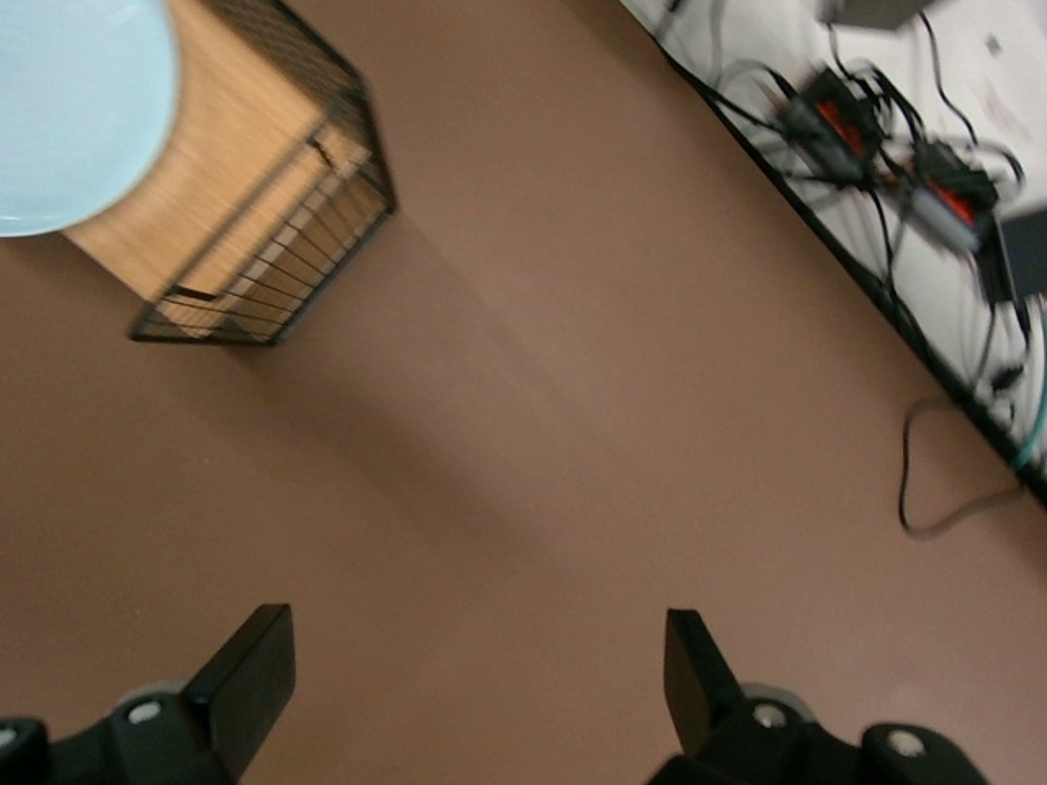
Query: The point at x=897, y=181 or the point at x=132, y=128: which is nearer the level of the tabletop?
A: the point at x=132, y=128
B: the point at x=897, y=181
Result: B
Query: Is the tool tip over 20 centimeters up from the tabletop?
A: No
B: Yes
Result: B
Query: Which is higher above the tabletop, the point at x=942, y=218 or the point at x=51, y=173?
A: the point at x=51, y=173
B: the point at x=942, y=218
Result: A
